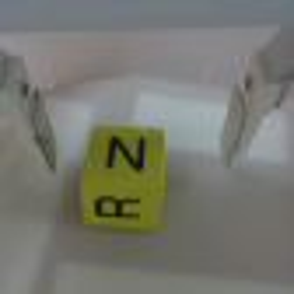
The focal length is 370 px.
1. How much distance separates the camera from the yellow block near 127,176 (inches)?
~6.0 in
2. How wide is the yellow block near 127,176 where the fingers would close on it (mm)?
~33 mm
